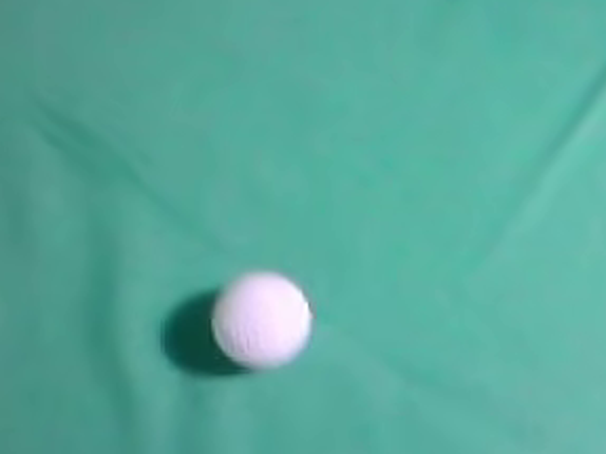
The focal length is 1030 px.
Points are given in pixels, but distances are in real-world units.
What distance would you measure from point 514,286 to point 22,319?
21.6 centimetres

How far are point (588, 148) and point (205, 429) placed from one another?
217 millimetres

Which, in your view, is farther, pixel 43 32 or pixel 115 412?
pixel 43 32

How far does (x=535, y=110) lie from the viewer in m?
0.487

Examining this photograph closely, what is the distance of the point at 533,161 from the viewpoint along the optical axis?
0.478m

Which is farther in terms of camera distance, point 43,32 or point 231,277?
point 43,32

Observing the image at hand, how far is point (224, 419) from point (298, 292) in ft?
0.208

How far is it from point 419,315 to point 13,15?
0.243m

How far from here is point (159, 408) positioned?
17.75 inches

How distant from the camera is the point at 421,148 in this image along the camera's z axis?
48.4 cm

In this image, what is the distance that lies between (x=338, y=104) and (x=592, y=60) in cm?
12.5

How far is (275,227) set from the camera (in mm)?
476

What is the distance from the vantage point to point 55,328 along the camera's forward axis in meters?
0.466

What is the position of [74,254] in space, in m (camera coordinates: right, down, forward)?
(-0.100, 0.012, 0.477)

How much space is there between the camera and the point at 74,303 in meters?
0.469

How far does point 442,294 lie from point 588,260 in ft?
0.226

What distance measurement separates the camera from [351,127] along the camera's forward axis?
1.607ft

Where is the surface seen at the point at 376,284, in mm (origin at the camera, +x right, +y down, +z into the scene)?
(33, 26, 464)

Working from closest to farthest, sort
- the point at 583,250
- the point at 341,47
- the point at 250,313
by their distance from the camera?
the point at 250,313
the point at 583,250
the point at 341,47

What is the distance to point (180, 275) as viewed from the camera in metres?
0.471

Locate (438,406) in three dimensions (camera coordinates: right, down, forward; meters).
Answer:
(0.058, 0.078, 0.444)

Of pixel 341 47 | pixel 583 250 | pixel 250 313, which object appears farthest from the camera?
pixel 341 47
